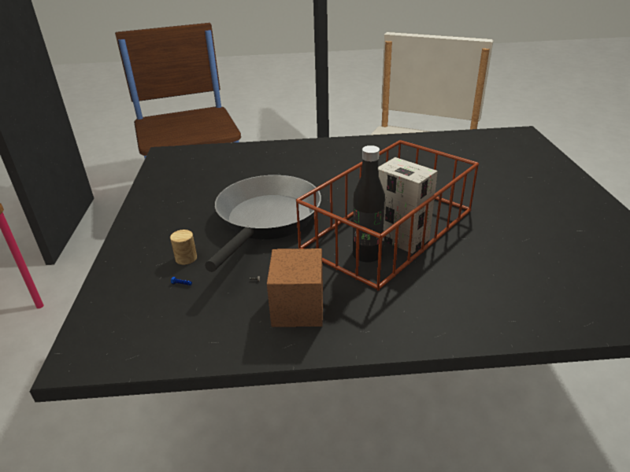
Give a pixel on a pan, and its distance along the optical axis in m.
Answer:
(261,211), 1.170 m

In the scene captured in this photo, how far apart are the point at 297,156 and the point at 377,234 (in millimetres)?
625

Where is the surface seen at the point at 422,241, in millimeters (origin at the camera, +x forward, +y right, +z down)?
(1006, 216, 10)

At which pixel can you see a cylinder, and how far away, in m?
(183, 247), 0.988 m

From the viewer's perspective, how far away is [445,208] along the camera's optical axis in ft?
3.811

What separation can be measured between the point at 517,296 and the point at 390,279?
0.229 m

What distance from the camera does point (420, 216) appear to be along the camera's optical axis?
984 mm

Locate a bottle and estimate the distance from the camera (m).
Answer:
[368, 206], 0.928 m

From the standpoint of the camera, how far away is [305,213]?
115.5cm

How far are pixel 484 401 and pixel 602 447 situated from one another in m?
0.328

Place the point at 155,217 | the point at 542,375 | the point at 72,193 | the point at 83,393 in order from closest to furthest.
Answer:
the point at 83,393 → the point at 155,217 → the point at 542,375 → the point at 72,193

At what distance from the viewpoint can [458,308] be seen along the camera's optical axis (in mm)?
880

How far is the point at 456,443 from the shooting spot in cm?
143.3

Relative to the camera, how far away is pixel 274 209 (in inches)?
46.21

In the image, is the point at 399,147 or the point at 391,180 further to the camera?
the point at 399,147

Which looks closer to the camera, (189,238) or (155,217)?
(189,238)

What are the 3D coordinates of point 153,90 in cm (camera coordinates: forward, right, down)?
(234.8, -75.9, -68.1)

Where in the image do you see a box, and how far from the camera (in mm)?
(406, 197), 964 mm

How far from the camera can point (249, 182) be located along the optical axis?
121.9 centimetres

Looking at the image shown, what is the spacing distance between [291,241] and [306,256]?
0.211 m

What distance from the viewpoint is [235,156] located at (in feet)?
4.700
